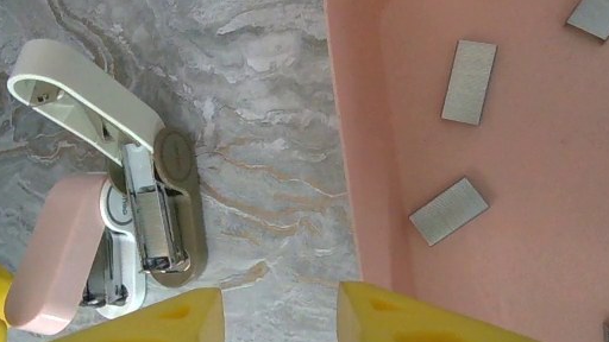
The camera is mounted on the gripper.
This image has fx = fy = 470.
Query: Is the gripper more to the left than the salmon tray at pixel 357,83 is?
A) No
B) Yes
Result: B
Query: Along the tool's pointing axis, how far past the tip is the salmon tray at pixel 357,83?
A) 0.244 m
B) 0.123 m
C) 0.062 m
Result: C
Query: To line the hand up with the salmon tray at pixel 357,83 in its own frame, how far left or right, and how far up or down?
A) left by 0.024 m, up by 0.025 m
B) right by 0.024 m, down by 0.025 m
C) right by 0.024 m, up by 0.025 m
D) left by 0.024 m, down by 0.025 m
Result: C
